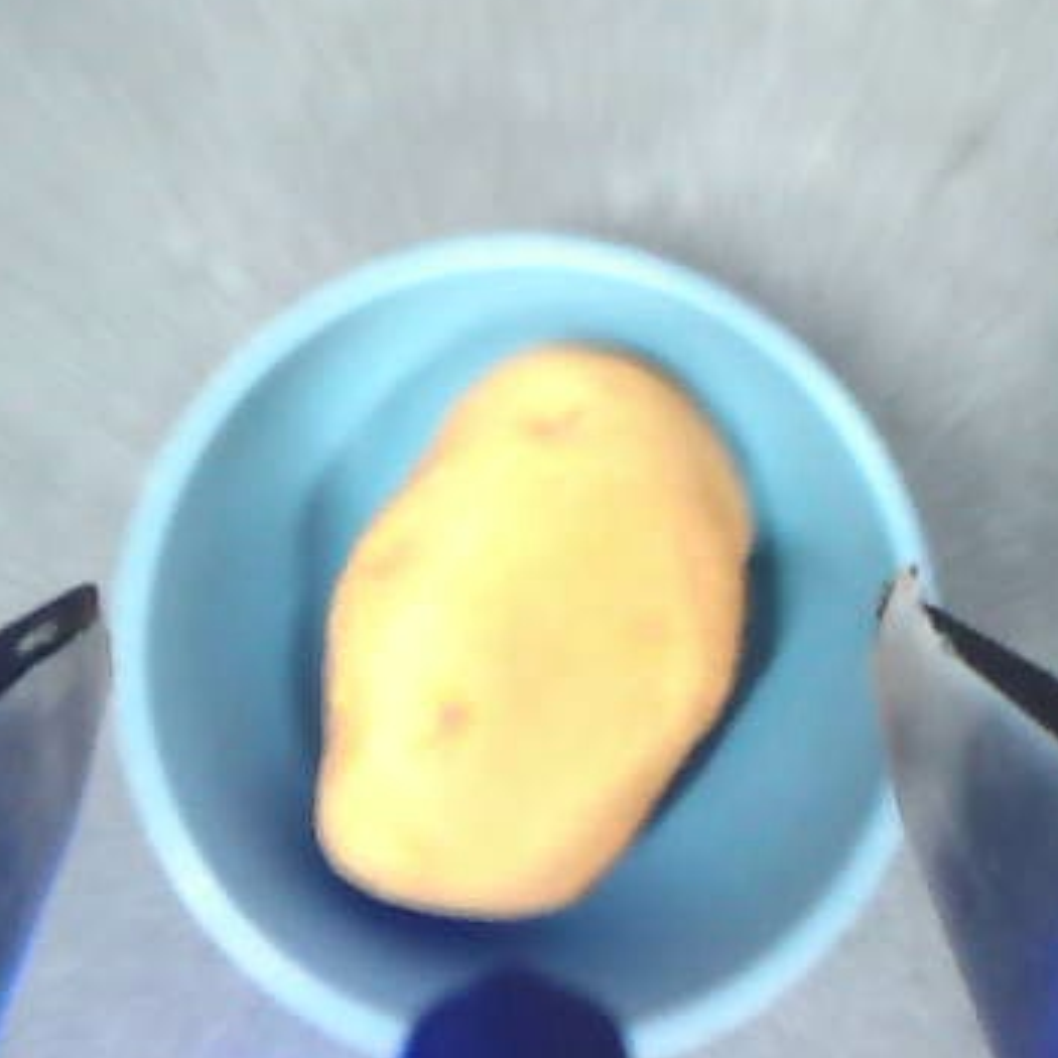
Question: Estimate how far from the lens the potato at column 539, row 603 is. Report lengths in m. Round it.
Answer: Approximately 0.20 m.

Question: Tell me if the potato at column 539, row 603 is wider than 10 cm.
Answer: No.

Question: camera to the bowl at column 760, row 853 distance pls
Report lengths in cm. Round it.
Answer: Approximately 22 cm.

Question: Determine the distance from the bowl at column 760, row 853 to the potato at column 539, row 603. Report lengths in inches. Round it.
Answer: Approximately 2 in.

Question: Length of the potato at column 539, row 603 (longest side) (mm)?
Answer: Approximately 92 mm.

